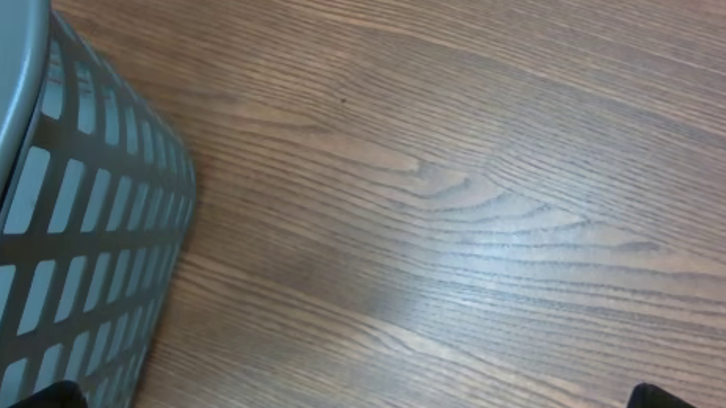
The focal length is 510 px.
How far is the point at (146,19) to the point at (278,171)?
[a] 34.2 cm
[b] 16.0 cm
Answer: [b] 16.0 cm
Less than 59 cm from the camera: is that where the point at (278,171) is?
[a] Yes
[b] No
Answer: [a] Yes
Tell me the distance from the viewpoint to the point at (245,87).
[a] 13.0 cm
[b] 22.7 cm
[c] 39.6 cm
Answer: [c] 39.6 cm
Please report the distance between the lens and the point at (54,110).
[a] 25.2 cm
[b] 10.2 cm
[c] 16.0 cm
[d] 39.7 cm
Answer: [c] 16.0 cm
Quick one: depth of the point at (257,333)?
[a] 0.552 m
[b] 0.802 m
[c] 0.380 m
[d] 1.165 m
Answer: [c] 0.380 m
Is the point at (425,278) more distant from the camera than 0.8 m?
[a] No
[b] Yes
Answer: [a] No
